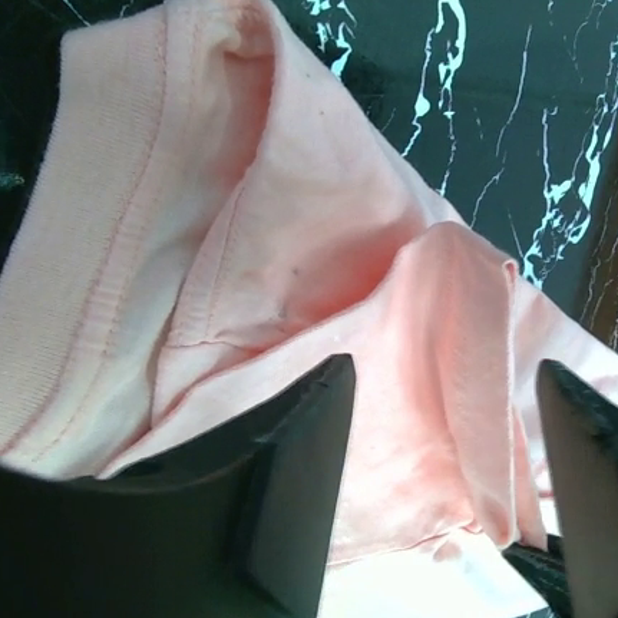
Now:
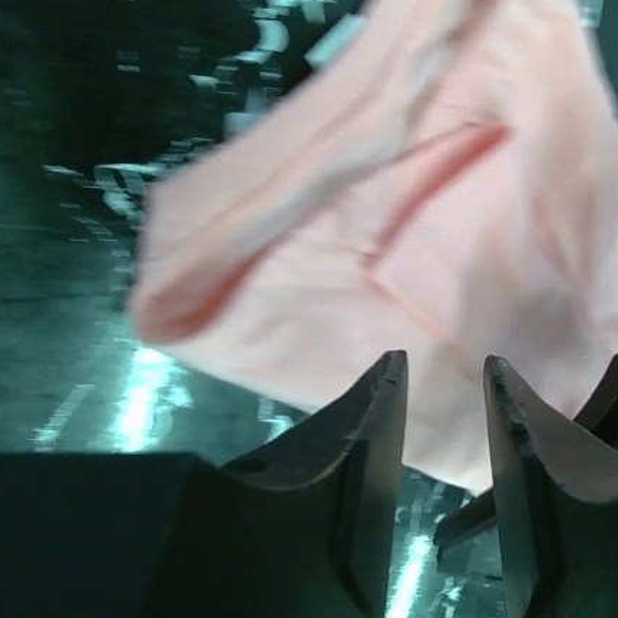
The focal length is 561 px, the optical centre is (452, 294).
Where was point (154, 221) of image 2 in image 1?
out of view
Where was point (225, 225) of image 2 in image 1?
out of view
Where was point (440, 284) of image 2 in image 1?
hidden
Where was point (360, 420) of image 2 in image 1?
on the gripper
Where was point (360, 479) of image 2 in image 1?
on the gripper
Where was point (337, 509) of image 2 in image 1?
on the gripper
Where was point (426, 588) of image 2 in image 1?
out of view
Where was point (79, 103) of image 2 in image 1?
out of view
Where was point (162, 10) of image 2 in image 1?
out of view
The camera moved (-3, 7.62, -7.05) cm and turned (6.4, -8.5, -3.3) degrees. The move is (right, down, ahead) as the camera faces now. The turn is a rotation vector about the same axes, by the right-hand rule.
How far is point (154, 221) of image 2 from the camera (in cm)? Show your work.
In image 1: out of view, so can't triangulate
Depth ~ 18.6 cm
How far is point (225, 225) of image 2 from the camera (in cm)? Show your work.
In image 1: out of view, so can't triangulate
Depth ~ 20.1 cm
